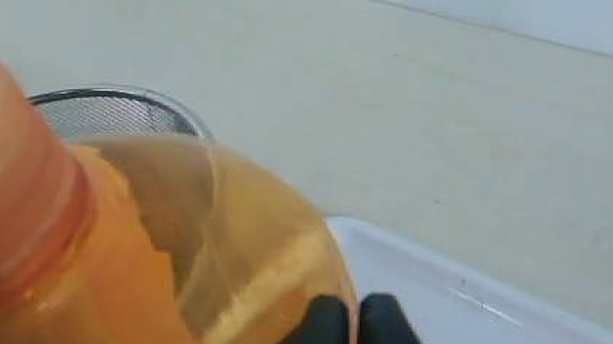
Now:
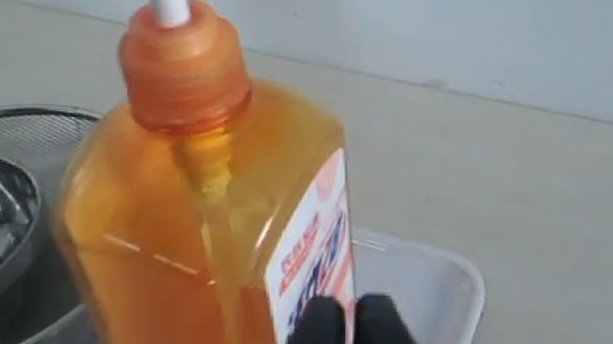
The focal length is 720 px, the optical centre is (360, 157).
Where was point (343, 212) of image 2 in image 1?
out of view
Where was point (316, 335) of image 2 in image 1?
on the gripper
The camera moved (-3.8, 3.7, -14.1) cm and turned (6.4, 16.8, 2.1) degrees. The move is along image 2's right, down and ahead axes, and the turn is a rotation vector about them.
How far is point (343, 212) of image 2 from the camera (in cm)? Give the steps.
Same point in image 1: out of view, so can't triangulate
Depth by eye ≈ 27.3 cm
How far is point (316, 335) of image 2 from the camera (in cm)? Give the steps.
Same point in image 1: it moves with the camera, so can't triangulate
Depth by eye ≈ 9.9 cm
